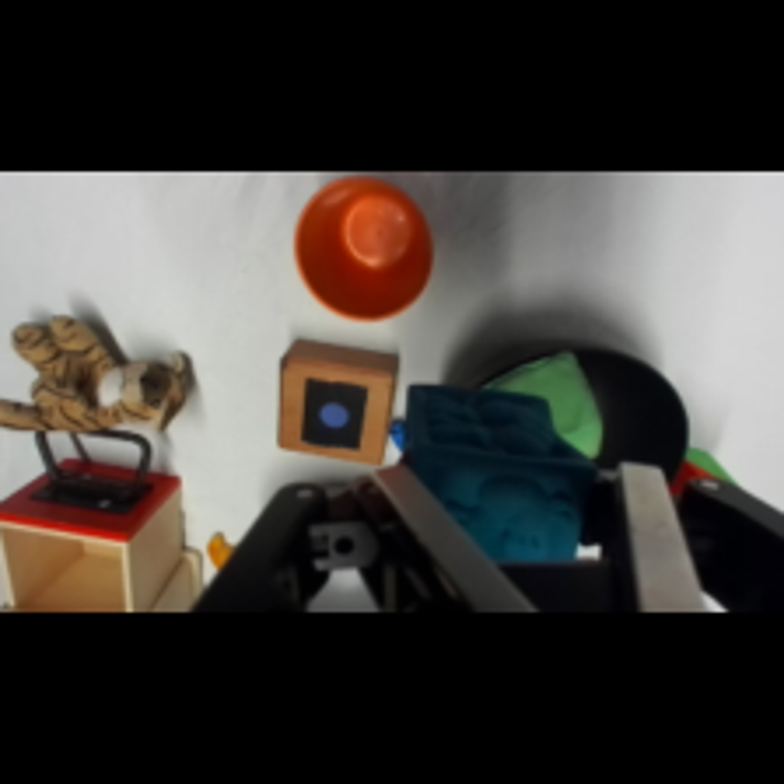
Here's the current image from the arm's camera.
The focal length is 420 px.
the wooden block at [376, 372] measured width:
0.088 meters
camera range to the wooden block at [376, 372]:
0.320 meters
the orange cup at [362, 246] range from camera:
0.309 meters
